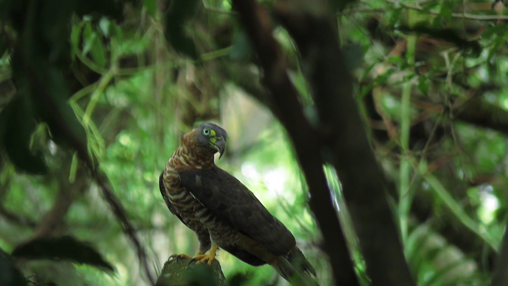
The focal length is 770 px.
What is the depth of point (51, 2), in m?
1.201
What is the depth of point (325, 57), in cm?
92.0
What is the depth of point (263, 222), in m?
1.622
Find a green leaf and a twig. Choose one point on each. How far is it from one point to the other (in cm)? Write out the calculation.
Green leaf: pixel (61, 252), depth ~ 118.4 cm
Twig: pixel (81, 154), depth ~ 96.7 cm
Difference in the image plane ~ 17.3 cm
Depth difference = 118.4 - 96.7 = 21.7 cm
Straight-line distance = sqrt(difference in the image plane**2 + depth difference**2) = sqrt(17.3**2 + 21.7**2) = 27.8 cm
